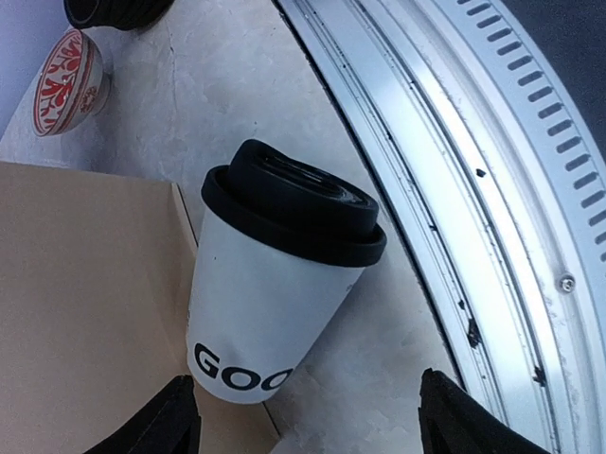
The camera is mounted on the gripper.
1. If the camera had to face the flat brown paper bag seen at (84, 302) squarely, which way would it rotate, left or right? Answer in JSON.
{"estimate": "left"}
2. Suppose a half-photo thumbnail must include the part of the flat brown paper bag seen at (84, 302). Which half, right or left, should it show? Answer in JSON.
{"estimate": "left"}
